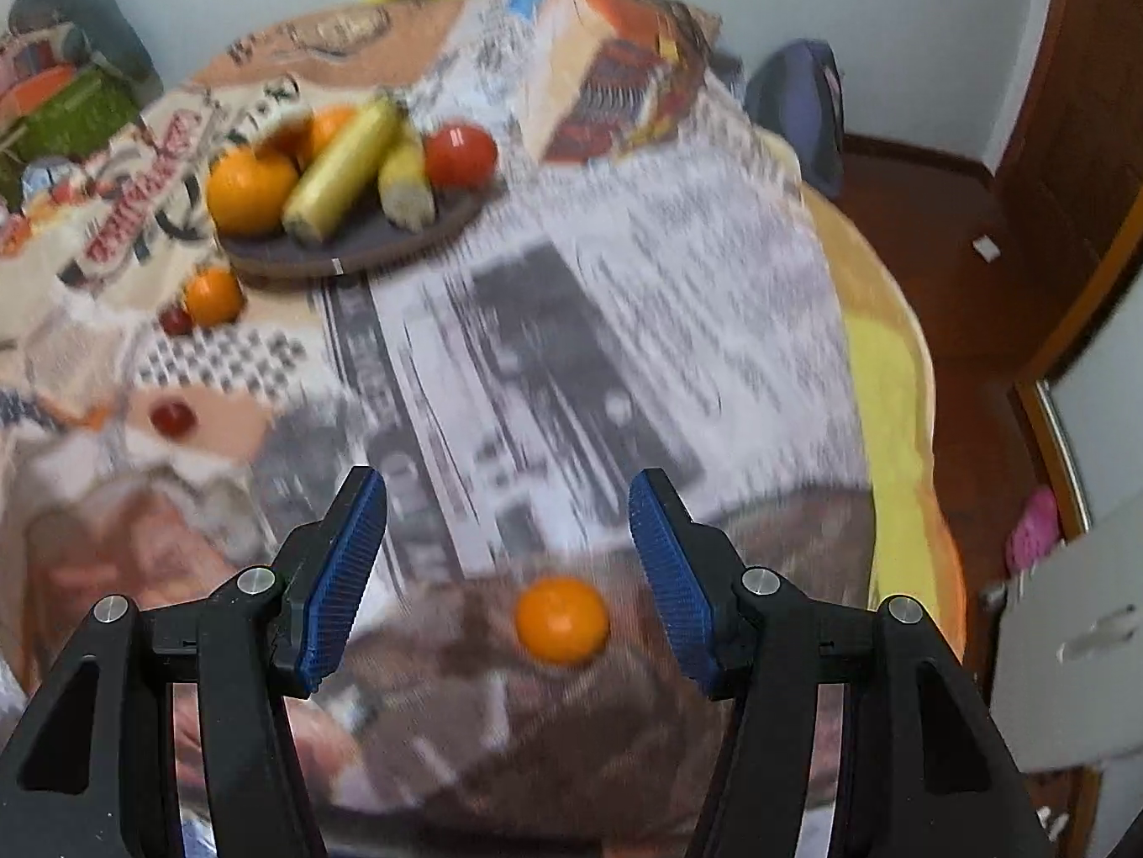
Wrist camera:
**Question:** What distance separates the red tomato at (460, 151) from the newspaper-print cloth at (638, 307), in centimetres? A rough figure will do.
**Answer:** roughly 15 cm

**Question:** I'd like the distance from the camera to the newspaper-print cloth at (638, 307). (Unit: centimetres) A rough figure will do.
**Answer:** Maybe 27 cm.

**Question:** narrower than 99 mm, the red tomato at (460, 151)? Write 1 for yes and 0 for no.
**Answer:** 1

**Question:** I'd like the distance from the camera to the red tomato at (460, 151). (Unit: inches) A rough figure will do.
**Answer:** About 12 in from the camera.

